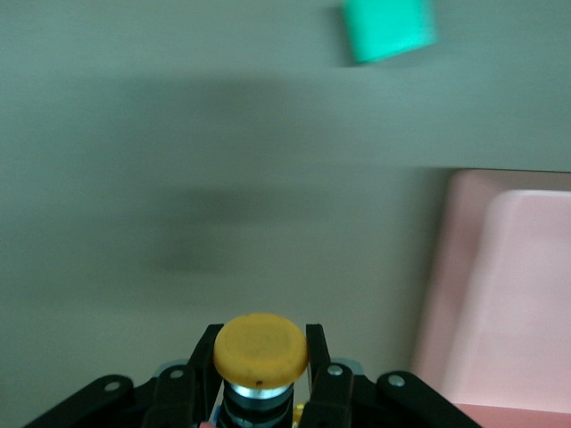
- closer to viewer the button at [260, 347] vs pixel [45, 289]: the button at [260, 347]
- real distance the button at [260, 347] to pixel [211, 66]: 26.5 centimetres
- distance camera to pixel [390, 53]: 26.2 centimetres
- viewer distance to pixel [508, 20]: 28.4 centimetres
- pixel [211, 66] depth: 31.5 centimetres
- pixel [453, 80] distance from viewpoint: 30.4 centimetres
